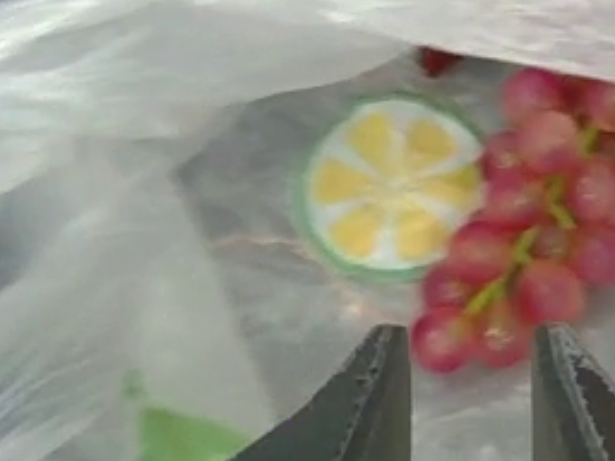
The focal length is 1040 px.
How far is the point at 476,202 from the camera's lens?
0.311 meters

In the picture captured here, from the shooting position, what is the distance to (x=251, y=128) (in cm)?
34.2

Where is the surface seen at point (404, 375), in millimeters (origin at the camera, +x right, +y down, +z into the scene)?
(13, 19, 133)

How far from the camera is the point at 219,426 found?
0.295 metres

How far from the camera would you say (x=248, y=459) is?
0.098m

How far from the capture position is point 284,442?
0.333 ft

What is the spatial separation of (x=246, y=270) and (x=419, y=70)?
8.5 centimetres

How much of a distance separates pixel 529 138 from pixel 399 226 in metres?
0.052

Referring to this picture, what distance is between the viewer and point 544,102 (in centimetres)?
28.7

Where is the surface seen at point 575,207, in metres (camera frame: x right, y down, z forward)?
(0.074, -0.006, 0.280)

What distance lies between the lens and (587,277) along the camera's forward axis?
0.283 m

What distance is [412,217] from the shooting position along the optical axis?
1.037 feet

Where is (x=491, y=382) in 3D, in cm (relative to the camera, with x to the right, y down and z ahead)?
(5.3, 4.4, 29.2)

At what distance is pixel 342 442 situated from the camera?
0.327 feet
